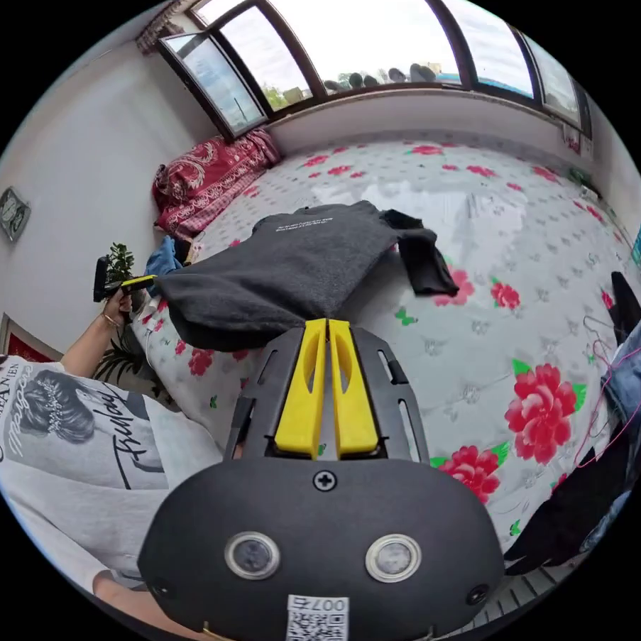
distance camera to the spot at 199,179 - 1.04 metres
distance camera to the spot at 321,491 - 0.04 metres
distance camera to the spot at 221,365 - 0.48 metres
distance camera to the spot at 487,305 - 0.32 metres
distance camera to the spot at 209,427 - 0.40 metres
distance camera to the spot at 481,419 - 0.24 metres
